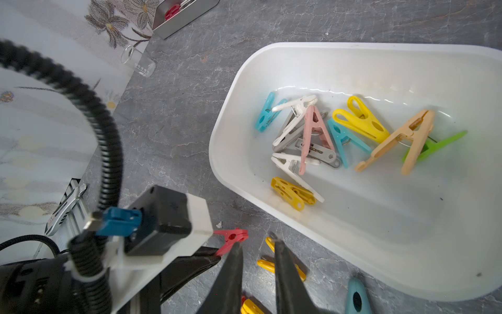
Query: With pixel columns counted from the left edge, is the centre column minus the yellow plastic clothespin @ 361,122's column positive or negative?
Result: Negative.
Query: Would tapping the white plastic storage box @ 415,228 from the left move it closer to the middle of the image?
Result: No.
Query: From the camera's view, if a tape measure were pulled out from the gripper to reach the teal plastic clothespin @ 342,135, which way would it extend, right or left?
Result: Right.
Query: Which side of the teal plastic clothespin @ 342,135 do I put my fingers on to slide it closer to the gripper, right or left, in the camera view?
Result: Right.
